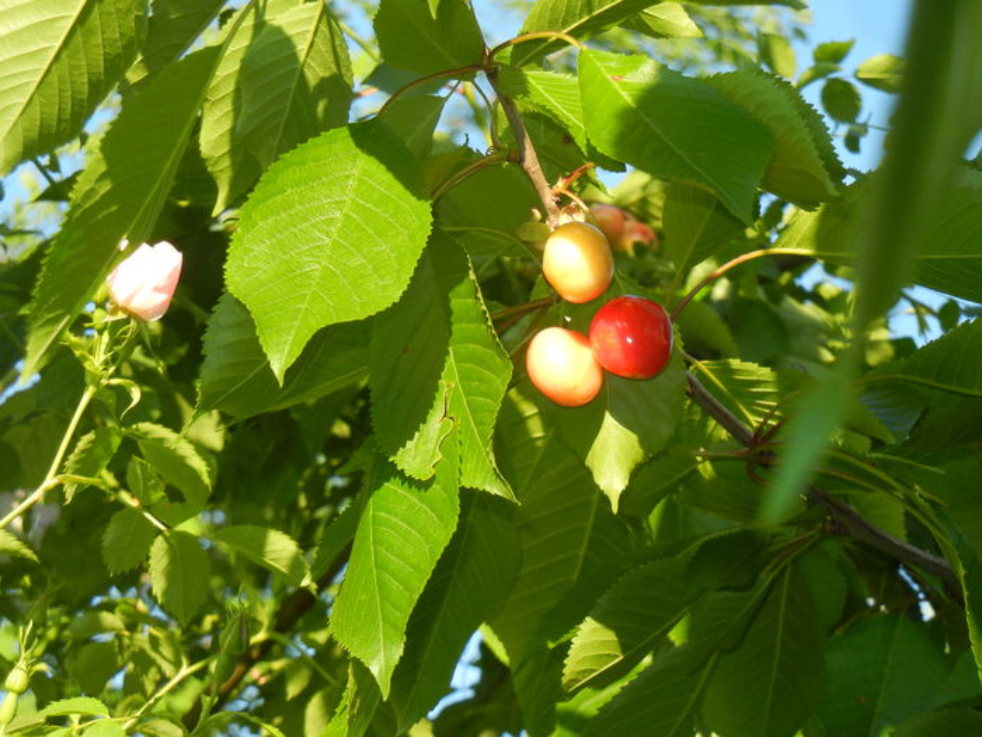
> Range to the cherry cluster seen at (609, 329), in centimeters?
roughly 41.6 centimeters
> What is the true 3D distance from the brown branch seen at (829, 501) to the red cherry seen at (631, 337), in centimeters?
roughly 9.0 centimeters
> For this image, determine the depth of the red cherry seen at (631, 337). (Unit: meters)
roughly 0.413 meters
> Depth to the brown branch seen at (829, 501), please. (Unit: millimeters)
roughly 468 millimeters
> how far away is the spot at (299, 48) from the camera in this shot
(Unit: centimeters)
roughly 45.4 centimeters
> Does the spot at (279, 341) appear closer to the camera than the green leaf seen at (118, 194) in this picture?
yep
